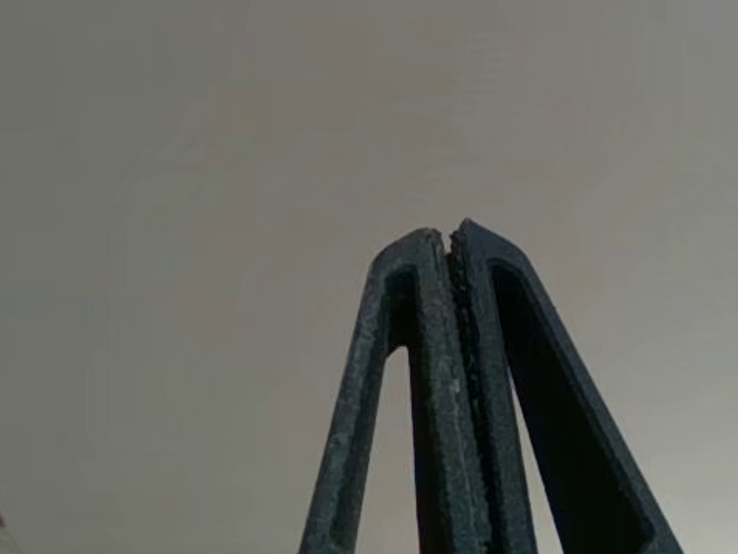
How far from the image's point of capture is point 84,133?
642 mm

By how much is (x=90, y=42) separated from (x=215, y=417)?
330 mm

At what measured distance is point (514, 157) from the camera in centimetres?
61.7

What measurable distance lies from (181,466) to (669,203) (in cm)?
46.5

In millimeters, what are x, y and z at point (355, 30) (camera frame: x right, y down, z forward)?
(-9, -139, 575)

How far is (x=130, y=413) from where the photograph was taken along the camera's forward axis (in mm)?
817

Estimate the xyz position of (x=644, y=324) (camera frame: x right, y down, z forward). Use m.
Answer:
(0.187, 0.033, 0.691)

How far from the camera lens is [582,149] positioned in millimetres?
608

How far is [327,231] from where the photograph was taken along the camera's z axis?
670 mm

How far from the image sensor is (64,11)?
23.11 inches

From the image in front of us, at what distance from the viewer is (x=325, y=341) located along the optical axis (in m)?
0.737

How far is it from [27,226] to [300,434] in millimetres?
268

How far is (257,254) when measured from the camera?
692 mm

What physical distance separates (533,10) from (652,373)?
29.4 centimetres

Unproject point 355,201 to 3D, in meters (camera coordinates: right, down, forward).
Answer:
(-0.010, -0.047, 0.652)

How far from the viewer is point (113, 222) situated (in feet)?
2.257
